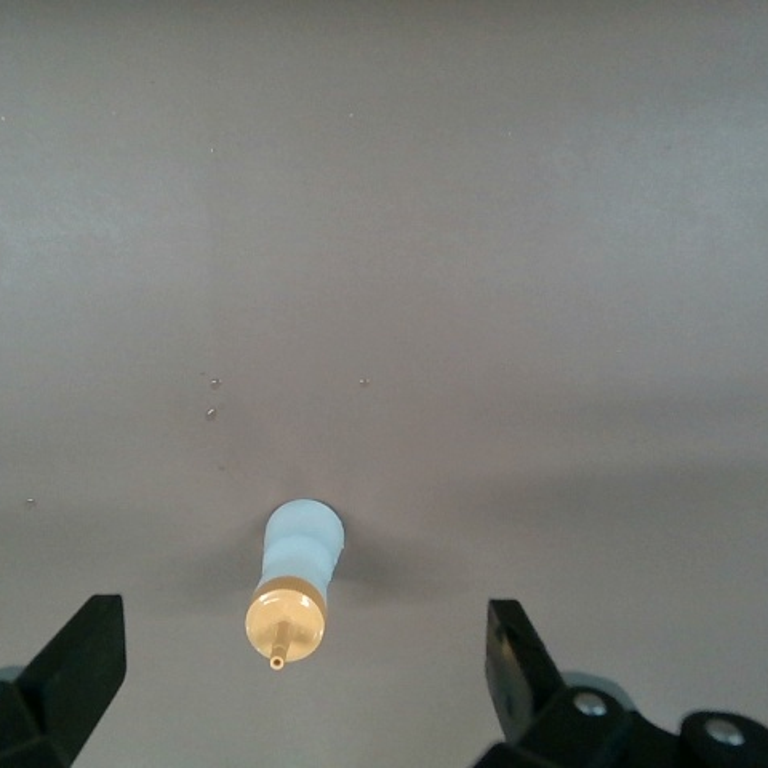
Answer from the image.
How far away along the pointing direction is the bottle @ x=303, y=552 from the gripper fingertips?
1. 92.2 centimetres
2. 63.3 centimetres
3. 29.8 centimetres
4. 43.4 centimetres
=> 3
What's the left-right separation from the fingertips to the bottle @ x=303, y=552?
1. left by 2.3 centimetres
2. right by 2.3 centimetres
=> 1
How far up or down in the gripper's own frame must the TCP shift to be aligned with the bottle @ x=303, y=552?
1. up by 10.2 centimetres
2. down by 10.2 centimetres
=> 2
